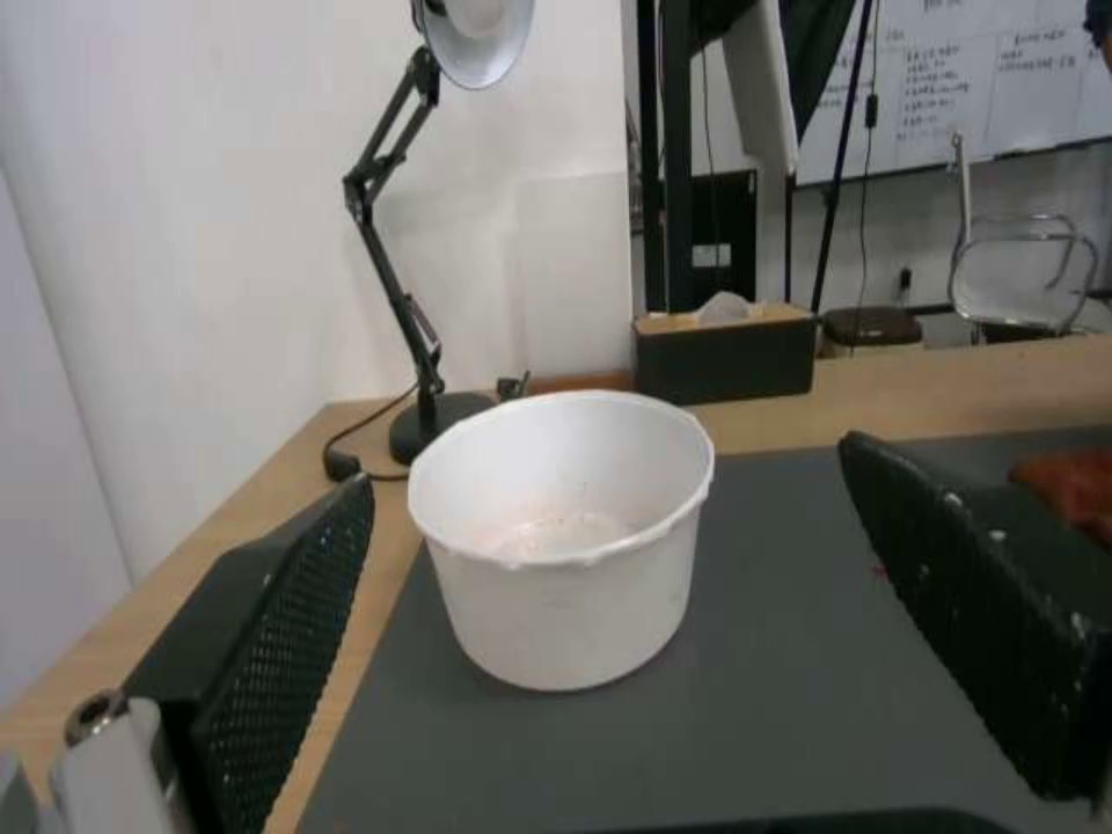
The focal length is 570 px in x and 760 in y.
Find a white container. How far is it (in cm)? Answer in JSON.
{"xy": [554, 505], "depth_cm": 55.2}
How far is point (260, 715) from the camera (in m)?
0.108
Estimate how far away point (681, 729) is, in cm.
36.0
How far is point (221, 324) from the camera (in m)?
0.907
